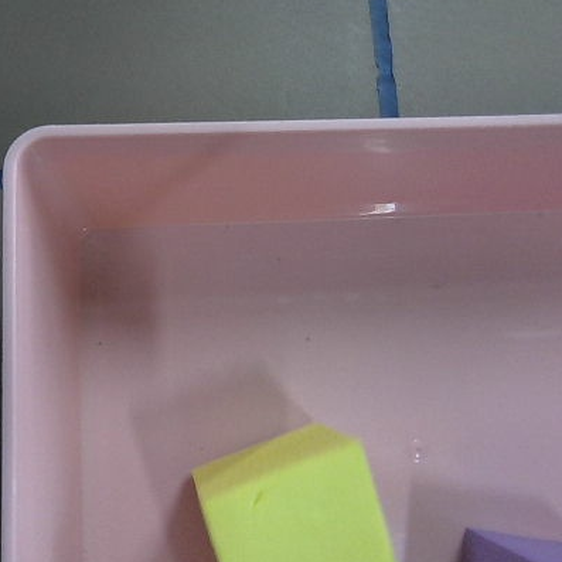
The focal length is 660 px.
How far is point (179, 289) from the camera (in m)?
0.312
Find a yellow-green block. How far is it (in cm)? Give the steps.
Position in the image: (296, 511)
Opposite edges: (212, 544), (377, 493)
Size in the image = √((377 − 212)² + (544 − 493)²) = 173 px
Physical size ≈ 6.3 cm
Distance = focal length × physical size ÷ size in the image = 660 × 6.3 ÷ 173 = 24.0 cm
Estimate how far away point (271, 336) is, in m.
0.311
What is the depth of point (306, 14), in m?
0.351
